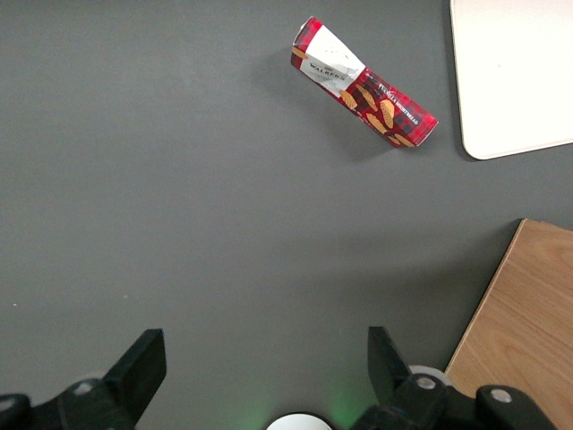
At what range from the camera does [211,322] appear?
63.0 centimetres

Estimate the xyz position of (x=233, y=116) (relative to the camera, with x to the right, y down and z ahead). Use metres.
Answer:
(-0.089, -0.165, 0.553)

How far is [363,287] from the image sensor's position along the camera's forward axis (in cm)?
61.1

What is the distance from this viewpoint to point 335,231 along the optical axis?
590 millimetres

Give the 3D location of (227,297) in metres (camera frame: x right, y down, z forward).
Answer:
(-0.109, 0.139, 0.620)

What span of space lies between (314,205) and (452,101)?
271 mm

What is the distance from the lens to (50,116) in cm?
55.9

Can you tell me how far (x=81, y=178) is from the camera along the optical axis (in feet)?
1.90

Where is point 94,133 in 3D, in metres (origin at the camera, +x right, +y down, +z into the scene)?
(-0.317, -0.140, 0.563)

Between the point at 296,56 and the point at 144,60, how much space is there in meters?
0.24

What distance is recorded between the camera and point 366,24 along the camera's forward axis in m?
0.52

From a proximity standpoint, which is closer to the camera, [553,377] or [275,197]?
[553,377]

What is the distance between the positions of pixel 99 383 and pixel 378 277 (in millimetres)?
546

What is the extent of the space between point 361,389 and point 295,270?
0.27m

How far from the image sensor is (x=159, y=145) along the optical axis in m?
0.56

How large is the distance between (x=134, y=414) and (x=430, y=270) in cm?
56.9

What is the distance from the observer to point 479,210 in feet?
1.90

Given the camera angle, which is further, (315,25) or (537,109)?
(537,109)

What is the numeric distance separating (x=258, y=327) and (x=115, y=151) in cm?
38.9

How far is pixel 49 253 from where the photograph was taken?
60.9cm

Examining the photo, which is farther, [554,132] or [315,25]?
[554,132]
